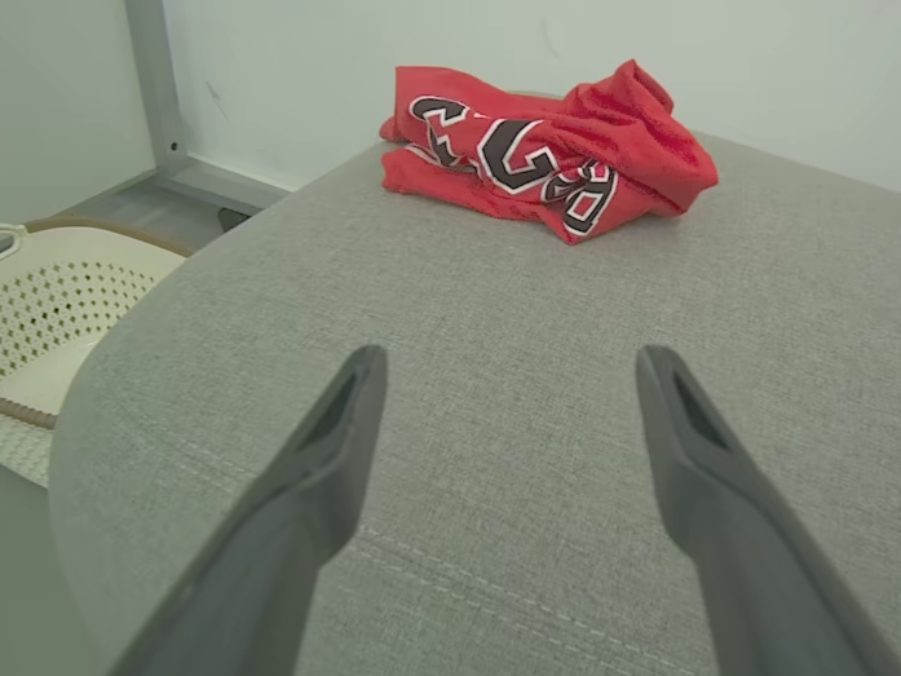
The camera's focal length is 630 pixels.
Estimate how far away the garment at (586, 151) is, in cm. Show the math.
Actual span ≈ 18.0 cm
Opposite edges: (383, 158), (705, 148)
Apparent span = √((705 − 383)² + (158 − 148)²) = 322 px
Depth = focal length × actual span / apparent span = 630 × 18.0 / 322 = 35.2 cm
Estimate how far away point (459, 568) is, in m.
0.217
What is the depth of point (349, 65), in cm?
75.8
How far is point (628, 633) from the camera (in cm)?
20.5
